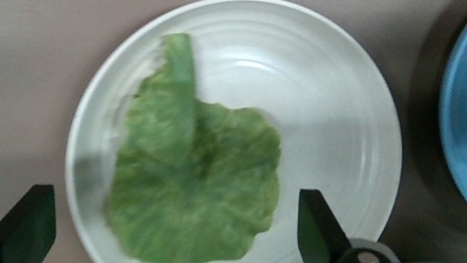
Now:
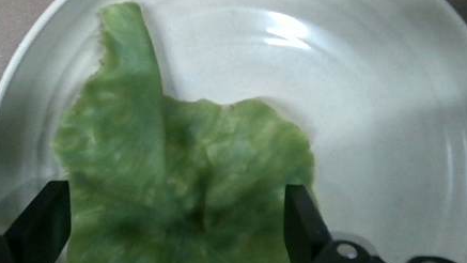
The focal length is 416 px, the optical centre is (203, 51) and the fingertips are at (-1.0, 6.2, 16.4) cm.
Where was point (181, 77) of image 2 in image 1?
[206, 86]
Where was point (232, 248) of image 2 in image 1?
[222, 201]
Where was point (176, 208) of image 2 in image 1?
[190, 171]
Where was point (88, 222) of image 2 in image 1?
[127, 173]
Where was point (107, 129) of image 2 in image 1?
[161, 114]
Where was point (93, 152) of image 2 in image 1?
[150, 127]
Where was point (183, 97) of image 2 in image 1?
[205, 100]
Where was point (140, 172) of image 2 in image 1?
[177, 145]
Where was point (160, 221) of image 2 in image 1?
[179, 178]
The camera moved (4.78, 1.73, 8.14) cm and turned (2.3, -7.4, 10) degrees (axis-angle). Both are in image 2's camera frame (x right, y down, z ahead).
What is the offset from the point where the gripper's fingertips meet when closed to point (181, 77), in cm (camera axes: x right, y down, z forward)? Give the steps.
In image 1: (206, 86)
Lens distortion: small
Without the rotation = (206, 86) rotated by (-2.3, 7.4, -10) degrees = (268, 97)
Parallax in x = 268 − 181 = 87 px
Pixels from centre = 268 − 203 = 65 px
Depth = (focal length × move right − pixels from centre × move ahead) / parallax = (416 × 4.78 − 65 × 8.14) / 87 = (1988.48 − 529.1) / 87 = 1459.38 / 87 = 16.8 cm
Right of the camera = (x − centre x) × depth / focal length = (181 − 203) × 16.8 / 416 = -0.9 cm
Down from the camera = (y − centre y) × depth / focal length = (77 − 51) × 16.8 / 416 = 1.1 cm
From the fingertips = (right, down, depth) − fingertips = (-0.9, 1.1, 16.8) − (-1.0, 6.2, 16.4) = (0.1, -5.1, 0.4) cm
Is that point where the fingertips would close? no
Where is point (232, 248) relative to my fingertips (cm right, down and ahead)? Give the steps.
In image 1: (222, 201)
Lens distortion: small
Without the rotation = (222, 201) rotated by (-2.3, 7.4, -10) degrees = (305, 213)
Parallax in x = 305 − 232 = 73 px
Pixels from centre = 305 − 203 = 102 px
Depth = (focal length × move right − pixels from centre × move ahead) / parallax = (416 × 4.78 − 102 × 8.14) / 73 = (1988.48 − 830.28) / 73 = 1158.2 / 73 = 15.9 cm
Right of the camera = (x − centre x) × depth / focal length = (232 − 203) × 15.9 / 416 = 1.1 cm
Down from the camera = (y − centre y) × depth / focal length = (248 − 51) × 15.9 / 416 = 7.5 cm
From the fingertips = (right, down, depth) − fingertips = (1.1, 7.5, 15.9) − (-1.0, 6.2, 16.4) = (2.1, 1.3, -0.5) cm
Is that point where the fingertips would close? maybe
